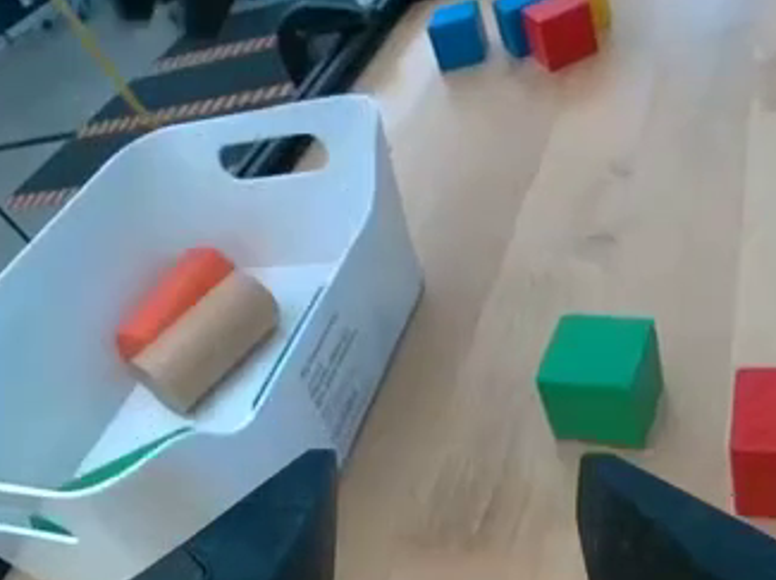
**Question:** In the horizontal range covered by the green cube @ (602,363) and the tan cylinder @ (225,325), is the green cube @ (602,363) at the right or left end?
**Answer:** right

**Question:** Counting pixel columns from the left edge, does the tan cylinder @ (225,325) come after the middle column?
**Answer:** no

**Question:** If you swept your eyes up from the bottom edge of the picture, which of the green cube @ (602,363) or the orange block @ (204,266) would you come to first?
**Answer:** the green cube

**Question:** Which half of the photo, right or left, would you crop off to get rid of the orange block @ (204,266)?
**Answer:** left

**Question:** Scanning the image like a line of Arabic text, which would you come to first, the orange block @ (204,266) or the green cube @ (602,363)?
**Answer:** the green cube

